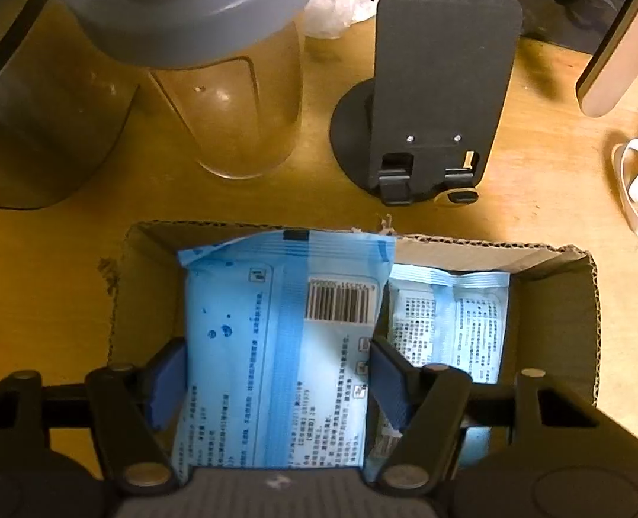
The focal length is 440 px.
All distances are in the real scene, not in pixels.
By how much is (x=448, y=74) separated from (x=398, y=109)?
0.029m

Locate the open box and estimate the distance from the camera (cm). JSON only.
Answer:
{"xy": [557, 315], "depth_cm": 21.6}

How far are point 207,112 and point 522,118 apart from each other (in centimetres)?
23.1

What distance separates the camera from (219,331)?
5.11 inches

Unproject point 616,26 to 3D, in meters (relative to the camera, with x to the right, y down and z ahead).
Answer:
(0.184, -0.134, 0.191)

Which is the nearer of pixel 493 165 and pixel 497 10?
pixel 497 10

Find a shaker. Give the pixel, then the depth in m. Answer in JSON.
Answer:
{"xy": [213, 37], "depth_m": 0.114}

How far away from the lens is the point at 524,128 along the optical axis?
0.285 metres

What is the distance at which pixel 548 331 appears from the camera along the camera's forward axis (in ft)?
0.730

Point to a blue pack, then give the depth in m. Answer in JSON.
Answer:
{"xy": [278, 351], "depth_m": 0.131}

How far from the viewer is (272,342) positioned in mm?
131

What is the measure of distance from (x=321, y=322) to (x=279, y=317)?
0.013 m

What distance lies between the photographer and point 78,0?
0.104 metres

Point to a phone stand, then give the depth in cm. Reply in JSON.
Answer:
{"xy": [438, 90], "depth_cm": 18.4}

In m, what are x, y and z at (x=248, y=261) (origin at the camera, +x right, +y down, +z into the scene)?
(-0.022, 0.001, 0.135)

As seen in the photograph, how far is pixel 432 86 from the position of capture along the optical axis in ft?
0.597

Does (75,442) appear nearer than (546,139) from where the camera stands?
Yes

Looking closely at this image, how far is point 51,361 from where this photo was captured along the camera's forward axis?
0.811 ft

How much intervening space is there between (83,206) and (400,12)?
0.232 m

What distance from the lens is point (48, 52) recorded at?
148 mm

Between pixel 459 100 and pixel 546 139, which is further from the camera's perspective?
pixel 546 139
